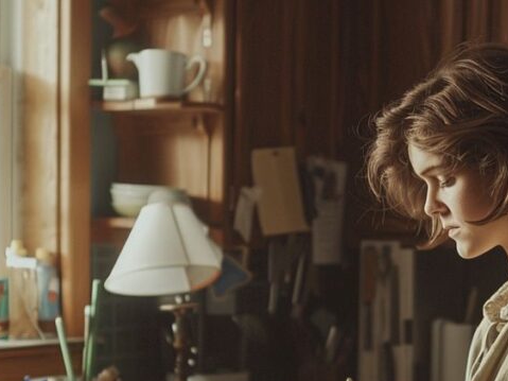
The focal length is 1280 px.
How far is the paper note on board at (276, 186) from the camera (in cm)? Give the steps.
Edge pixels: (271, 147), (285, 234)
Actual span ≈ 21.1 cm
Span in the image = √((285 - 271)² + (234 - 147)²) = 88 px
Distance = focal length × actual span / span in the image = 1280 × 21.1 / 88 = 306.9 cm
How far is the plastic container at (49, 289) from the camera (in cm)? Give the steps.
Edge pixels: (44, 248), (49, 332)
Actual span ≈ 17.7 cm
Span in the image = √((49 - 44)² + (332 - 248)²) = 84 px
Distance = focal length × actual span / span in the image = 1280 × 17.7 / 84 = 269.7 cm
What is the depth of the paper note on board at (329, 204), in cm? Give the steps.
Edge pixels: (326, 158), (326, 265)
Actual span ≈ 27.5 cm
Span in the image = 265 - 158 = 107 px
Distance = focal length × actual span / span in the image = 1280 × 27.5 / 107 = 329.0 cm
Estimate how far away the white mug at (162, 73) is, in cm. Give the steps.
Edge pixels: (127, 59), (206, 59)
Actual span ≈ 16.8 cm
Span in the image = 206 - 127 = 79 px
Distance = focal length × actual span / span in the image = 1280 × 16.8 / 79 = 272.2 cm
